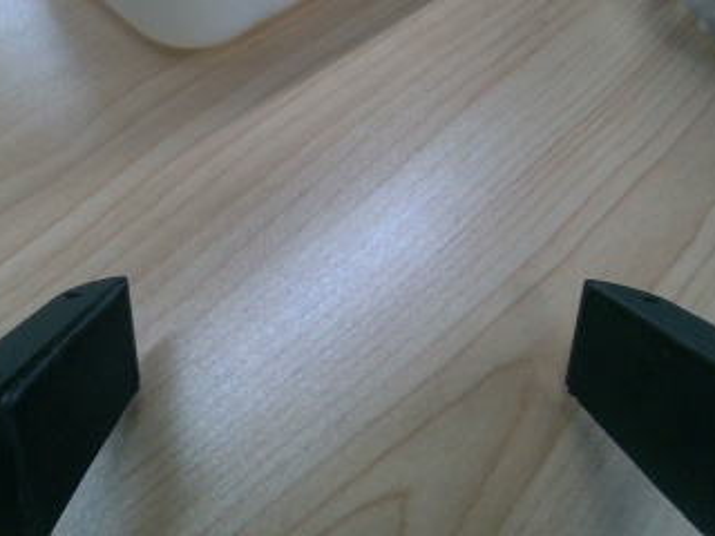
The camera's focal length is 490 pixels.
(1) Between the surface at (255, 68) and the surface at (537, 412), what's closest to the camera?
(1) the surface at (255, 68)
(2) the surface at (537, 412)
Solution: (2)
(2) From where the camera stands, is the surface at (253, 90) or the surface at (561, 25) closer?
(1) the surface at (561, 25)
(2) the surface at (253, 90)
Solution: (2)
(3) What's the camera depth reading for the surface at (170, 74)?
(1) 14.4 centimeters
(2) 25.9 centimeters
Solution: (1)
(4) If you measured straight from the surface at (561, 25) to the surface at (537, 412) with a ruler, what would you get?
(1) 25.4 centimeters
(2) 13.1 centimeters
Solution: (2)
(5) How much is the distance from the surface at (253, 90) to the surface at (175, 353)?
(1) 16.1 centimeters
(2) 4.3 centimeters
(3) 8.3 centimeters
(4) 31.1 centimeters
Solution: (3)
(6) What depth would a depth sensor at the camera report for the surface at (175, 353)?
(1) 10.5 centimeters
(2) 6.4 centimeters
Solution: (1)
